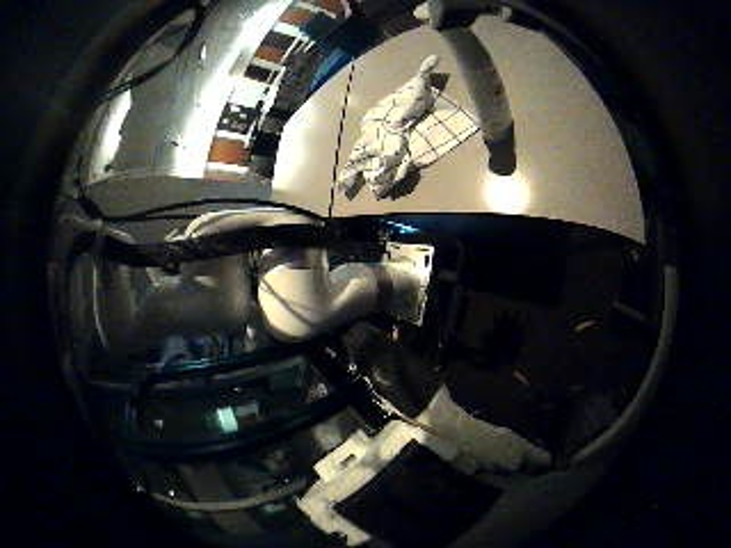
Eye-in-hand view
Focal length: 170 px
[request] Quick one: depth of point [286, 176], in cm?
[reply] It's roughly 87.3 centimetres from the lens.
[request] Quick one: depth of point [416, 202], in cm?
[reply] It's roughly 34.6 centimetres from the lens.
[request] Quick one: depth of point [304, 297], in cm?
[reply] It's roughly 18.3 centimetres from the lens.
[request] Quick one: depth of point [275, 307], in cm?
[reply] It's roughly 16.9 centimetres from the lens.
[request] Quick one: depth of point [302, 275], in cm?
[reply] It's roughly 18.6 centimetres from the lens.
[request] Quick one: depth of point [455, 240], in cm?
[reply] It's roughly 76.1 centimetres from the lens.
